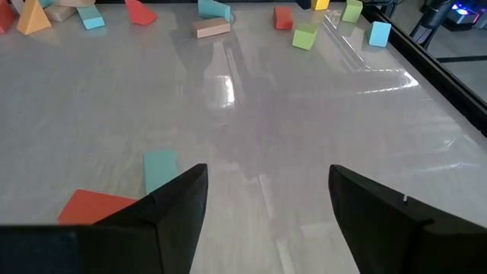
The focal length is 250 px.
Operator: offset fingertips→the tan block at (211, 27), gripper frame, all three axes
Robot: Left 63 mm; up 81 mm; forward 357 mm.
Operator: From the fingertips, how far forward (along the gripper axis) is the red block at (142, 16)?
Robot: About 376 mm.
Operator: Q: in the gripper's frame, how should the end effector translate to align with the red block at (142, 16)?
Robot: Left 185 mm; up 100 mm.
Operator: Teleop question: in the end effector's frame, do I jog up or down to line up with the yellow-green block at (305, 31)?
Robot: Up.
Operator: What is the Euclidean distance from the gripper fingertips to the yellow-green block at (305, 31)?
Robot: About 354 mm.
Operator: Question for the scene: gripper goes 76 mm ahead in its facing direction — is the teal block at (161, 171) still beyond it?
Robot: Yes.
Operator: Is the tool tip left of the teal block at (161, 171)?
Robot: No.
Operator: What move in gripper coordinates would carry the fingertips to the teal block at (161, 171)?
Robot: Left 88 mm; down 59 mm; forward 112 mm.
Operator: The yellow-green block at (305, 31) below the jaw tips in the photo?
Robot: No.
